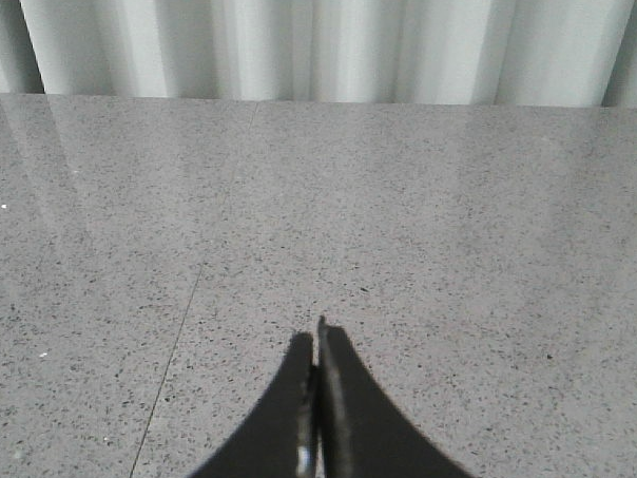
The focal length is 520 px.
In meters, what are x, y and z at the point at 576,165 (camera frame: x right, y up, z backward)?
(0.264, 0.076, -0.540)

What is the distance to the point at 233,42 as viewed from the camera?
635mm

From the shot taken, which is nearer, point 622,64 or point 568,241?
point 568,241

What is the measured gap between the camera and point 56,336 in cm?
33.7

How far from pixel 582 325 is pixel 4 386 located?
1.198 feet

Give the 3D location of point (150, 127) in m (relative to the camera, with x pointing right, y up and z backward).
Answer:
(-0.193, 0.129, -0.593)

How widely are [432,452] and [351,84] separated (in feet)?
2.05

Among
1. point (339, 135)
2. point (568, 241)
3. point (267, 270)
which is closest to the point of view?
point (267, 270)

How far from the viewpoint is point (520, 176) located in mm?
517

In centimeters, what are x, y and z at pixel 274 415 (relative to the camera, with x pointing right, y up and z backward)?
(-0.7, -2.7, -8.0)

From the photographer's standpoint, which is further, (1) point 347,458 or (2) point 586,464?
(2) point 586,464

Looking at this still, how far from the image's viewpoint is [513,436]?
0.29 m

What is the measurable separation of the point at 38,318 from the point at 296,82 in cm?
44.2

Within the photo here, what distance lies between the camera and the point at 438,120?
0.62 m

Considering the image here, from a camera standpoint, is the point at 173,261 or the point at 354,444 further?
the point at 173,261

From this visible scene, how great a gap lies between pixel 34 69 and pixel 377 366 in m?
0.62

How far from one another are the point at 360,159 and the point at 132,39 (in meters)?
0.33

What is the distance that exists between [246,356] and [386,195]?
22.2cm

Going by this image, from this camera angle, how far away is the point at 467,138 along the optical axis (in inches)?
23.06

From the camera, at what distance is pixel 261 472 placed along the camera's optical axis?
66mm

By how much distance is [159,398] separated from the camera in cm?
30.1

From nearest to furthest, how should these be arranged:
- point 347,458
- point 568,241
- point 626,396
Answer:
1. point 347,458
2. point 626,396
3. point 568,241

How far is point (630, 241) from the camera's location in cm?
43.4
